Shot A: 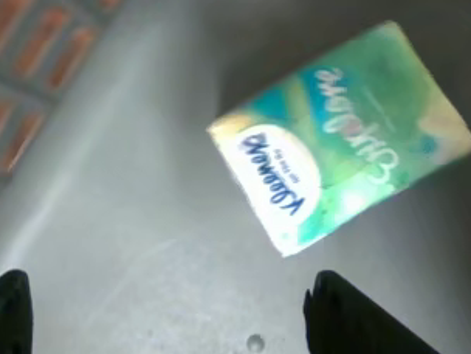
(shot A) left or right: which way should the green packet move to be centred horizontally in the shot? Left
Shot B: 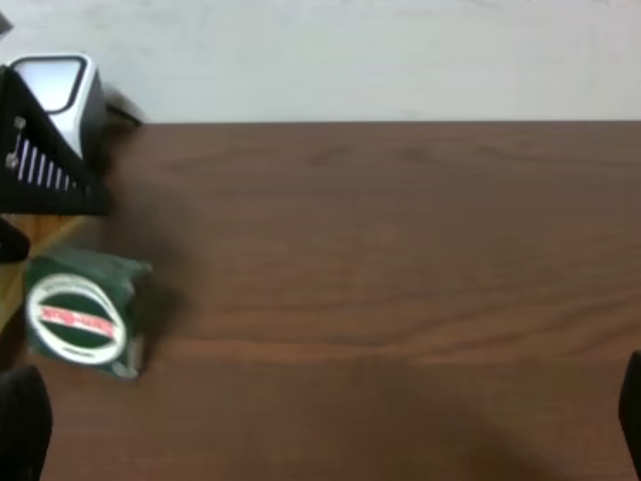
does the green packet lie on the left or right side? Left
